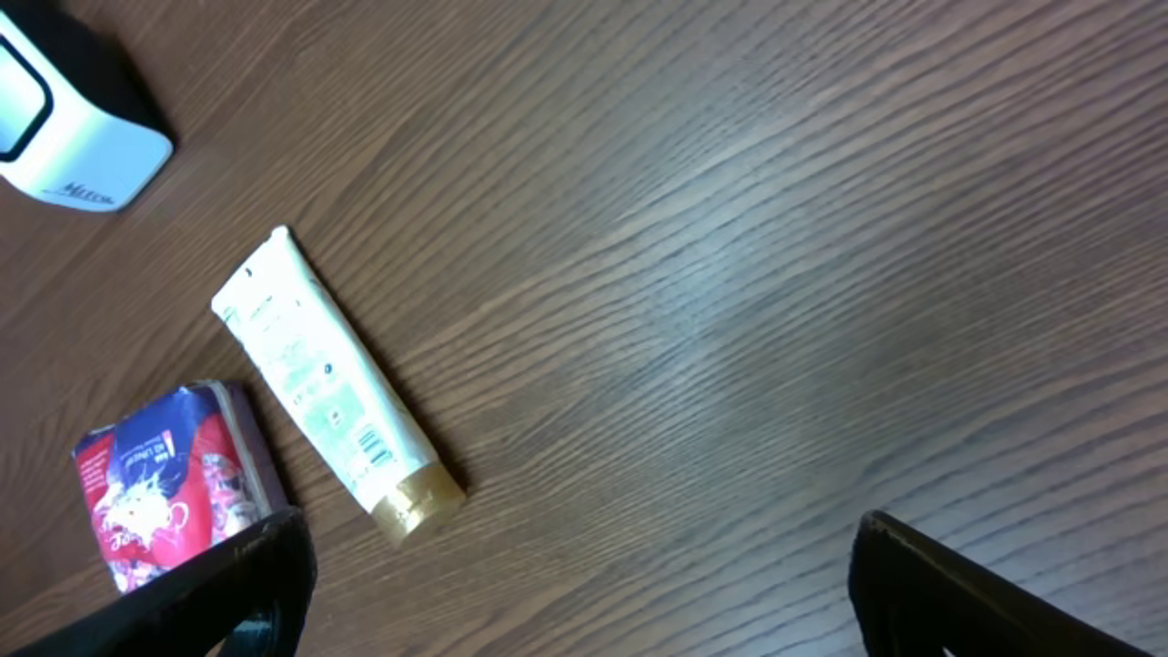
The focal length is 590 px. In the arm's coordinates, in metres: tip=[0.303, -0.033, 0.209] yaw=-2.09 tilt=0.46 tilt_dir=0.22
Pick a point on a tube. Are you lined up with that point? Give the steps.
Tube: pixel (278, 311)
Where the gripper would land: (715, 356)
Error right in the picture ~ -0.266 m
Error up in the picture ~ 0.015 m
Picture right, in the arm's axes = (cos(yaw), sin(yaw)) = (cos(-2.09), sin(-2.09)) = (-0.496, -0.868)
Picture up, in the arm's axes = (-sin(yaw), cos(yaw)) = (0.868, -0.496)
Move = error right * picture right + error up * picture up = -0.266 * (-0.496, -0.868) + 0.015 * (0.868, -0.496) = (0.145, 0.223) m
New position = tip + move = (0.303, -0.033) + (0.145, 0.223) = (0.448, 0.190) m
Distance to move = sqrt(0.145**2 + 0.223**2) = 0.266 m
Lined up (within 0.02 m)? 0.266 >= 0.02, so no
